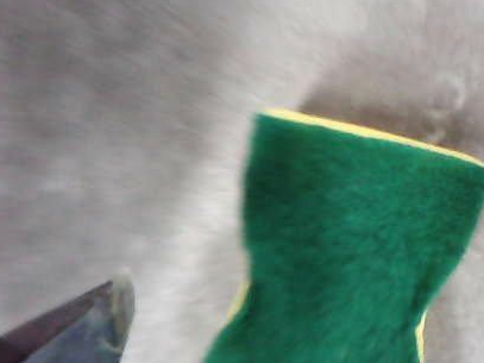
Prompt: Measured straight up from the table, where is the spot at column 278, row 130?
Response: 35 mm

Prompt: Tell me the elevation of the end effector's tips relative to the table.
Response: 46 mm

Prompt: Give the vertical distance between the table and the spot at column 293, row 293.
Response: 33 mm

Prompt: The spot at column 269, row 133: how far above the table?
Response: 35 mm

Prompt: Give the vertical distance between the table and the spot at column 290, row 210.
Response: 35 mm

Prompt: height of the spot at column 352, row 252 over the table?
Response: 36 mm

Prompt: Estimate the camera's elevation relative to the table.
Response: 179 mm

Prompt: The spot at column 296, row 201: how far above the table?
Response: 36 mm

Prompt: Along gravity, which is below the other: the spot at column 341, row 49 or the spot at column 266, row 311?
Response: the spot at column 341, row 49

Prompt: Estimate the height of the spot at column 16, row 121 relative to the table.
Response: 0 mm

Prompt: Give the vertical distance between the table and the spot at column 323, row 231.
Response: 36 mm

